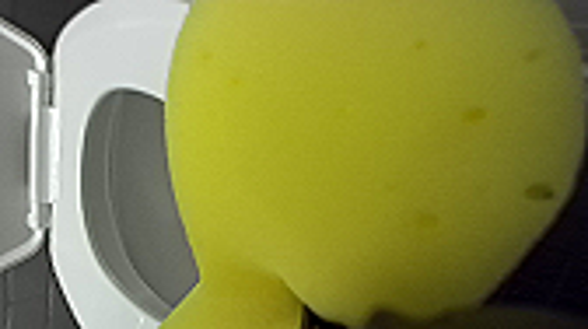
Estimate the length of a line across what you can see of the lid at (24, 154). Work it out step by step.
Real span ≈ 28.8 cm
Opposite edges: (24, 36), (24, 257)
Span in the image = 257 − 36 = 221 px
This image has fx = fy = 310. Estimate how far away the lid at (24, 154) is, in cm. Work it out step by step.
Depth = focal length × real span / span in the image = 310 × 28.8 / 221 = 40.4 cm
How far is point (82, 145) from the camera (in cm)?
37.2
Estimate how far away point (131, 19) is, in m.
0.302
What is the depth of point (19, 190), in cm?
39.9
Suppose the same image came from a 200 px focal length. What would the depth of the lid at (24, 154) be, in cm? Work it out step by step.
Depth = focal length × real span / span in the image = 200 × 28.8 / 221 = 26.1 cm
